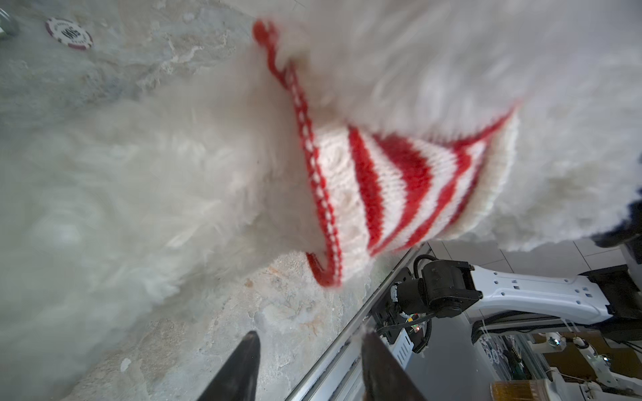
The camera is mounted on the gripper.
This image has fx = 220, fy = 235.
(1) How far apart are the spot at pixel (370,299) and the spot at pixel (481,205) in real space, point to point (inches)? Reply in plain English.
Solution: The distance of the spot at pixel (370,299) from the spot at pixel (481,205) is about 15.8 in.
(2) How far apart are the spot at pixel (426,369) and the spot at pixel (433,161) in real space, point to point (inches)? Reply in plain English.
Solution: The distance of the spot at pixel (426,369) from the spot at pixel (433,161) is about 21.6 in.
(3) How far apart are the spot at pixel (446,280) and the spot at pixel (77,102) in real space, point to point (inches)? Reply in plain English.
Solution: The distance of the spot at pixel (446,280) from the spot at pixel (77,102) is about 22.3 in.
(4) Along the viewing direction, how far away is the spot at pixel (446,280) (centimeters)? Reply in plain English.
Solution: Relative to the camera, the spot at pixel (446,280) sits at a depth of 38.3 cm.
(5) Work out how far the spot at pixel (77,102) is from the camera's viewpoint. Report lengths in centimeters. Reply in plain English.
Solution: The estimated depth of the spot at pixel (77,102) from the camera is 26.0 cm.
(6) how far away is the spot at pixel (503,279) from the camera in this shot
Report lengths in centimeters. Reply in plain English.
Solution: In this image, the depth of the spot at pixel (503,279) is roughly 38.2 cm.
